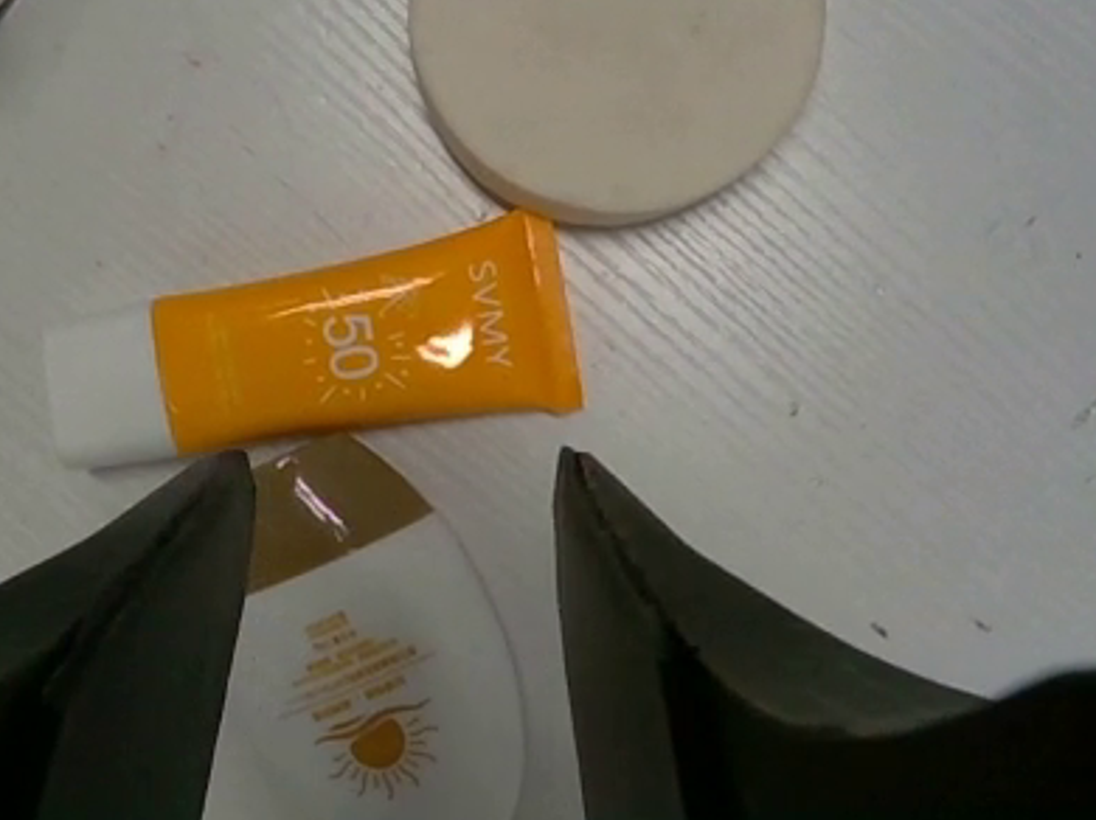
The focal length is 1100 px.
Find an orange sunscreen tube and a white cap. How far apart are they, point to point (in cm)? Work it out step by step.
Orange sunscreen tube: pixel (442, 327), depth ≈ 23.6 cm
White cap: pixel (105, 402), depth ≈ 23.9 cm
Offset across the image ≈ 7.5 cm
Depth offset = 23.9 - 23.6 = 0.3 cm
Total distance = sqrt(offset across the image^2 + depth offset^2) = sqrt(7.5^2 + 0.3^2) = 7.5 cm
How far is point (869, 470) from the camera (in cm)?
24.1
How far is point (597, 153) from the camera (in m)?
0.233
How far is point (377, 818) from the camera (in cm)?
23.0
